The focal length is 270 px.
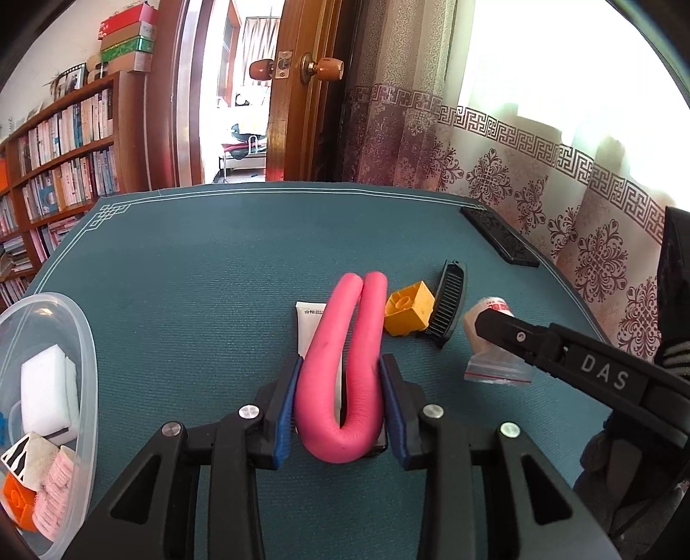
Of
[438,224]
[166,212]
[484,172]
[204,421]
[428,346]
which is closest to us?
[204,421]

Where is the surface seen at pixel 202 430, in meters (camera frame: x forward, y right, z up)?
(0.071, -0.045, -0.045)

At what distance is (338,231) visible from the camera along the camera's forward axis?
11.77 inches

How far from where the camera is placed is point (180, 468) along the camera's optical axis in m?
0.05

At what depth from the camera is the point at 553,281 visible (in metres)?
0.30

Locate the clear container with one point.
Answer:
[84,345]

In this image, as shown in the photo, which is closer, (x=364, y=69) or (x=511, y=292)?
(x=511, y=292)

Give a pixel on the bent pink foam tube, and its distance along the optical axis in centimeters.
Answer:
[365,366], 10.8 centimeters

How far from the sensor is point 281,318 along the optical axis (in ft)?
0.63

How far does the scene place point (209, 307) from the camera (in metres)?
0.19

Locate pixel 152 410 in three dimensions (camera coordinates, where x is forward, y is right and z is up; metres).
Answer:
(0.120, -0.114, -0.071)

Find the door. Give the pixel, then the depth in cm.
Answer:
(302, 91), 39.9 cm

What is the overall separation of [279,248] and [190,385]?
0.532 feet

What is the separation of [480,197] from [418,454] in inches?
23.57

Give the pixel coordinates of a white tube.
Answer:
(307, 328)

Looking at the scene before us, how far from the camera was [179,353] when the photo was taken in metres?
0.15

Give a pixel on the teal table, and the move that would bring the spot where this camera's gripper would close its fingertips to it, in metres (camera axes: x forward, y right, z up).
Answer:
(194, 280), offset (0.078, -0.127, 0.047)

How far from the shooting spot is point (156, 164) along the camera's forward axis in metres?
0.86

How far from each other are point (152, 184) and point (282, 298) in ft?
3.88

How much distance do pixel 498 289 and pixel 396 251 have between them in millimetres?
126

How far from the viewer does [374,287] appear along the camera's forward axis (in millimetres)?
148

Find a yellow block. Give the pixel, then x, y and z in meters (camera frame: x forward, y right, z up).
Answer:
[410, 308], at (0.172, 0.047, -0.009)

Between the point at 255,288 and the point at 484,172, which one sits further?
the point at 484,172
